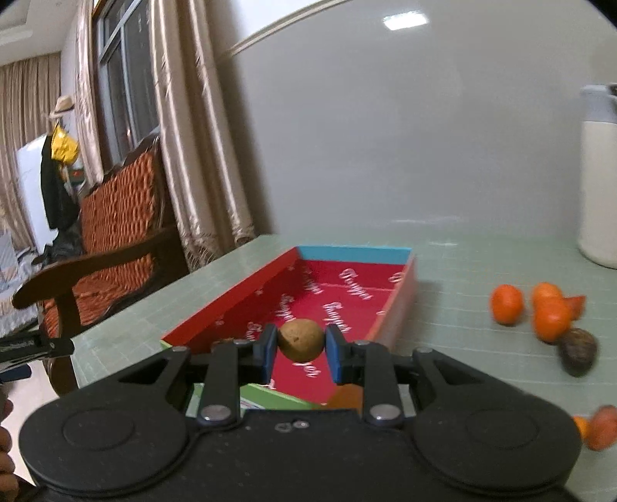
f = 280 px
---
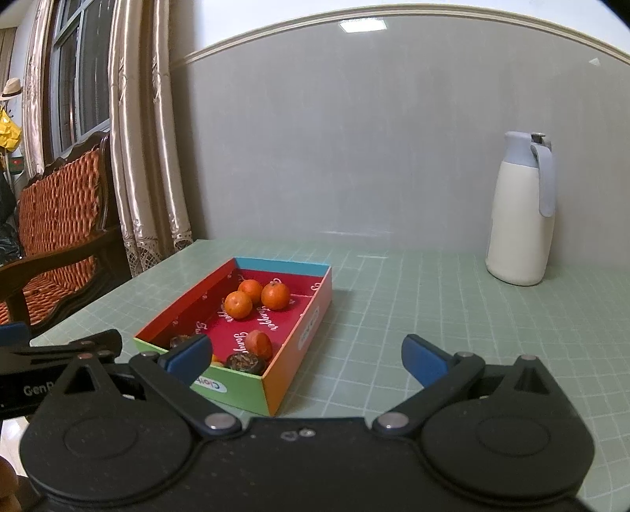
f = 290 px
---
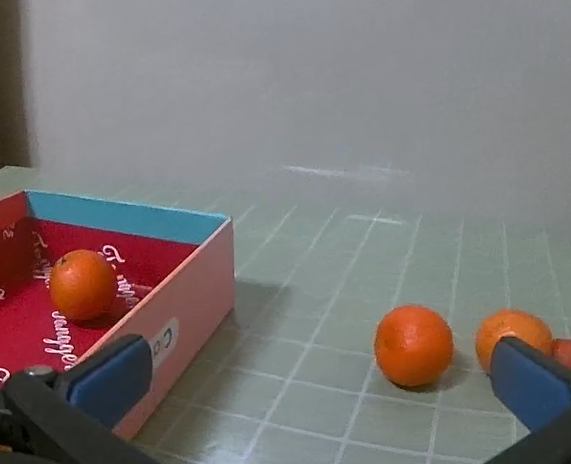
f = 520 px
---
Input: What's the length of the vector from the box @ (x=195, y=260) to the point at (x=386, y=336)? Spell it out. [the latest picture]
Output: Ten centimetres.
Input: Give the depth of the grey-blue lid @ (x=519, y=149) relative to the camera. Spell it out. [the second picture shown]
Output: Thirty-six centimetres.
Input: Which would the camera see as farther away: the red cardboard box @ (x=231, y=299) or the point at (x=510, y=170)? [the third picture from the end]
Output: The point at (x=510, y=170).
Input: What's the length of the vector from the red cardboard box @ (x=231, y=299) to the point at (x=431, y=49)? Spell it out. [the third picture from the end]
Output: Fifty-four centimetres.
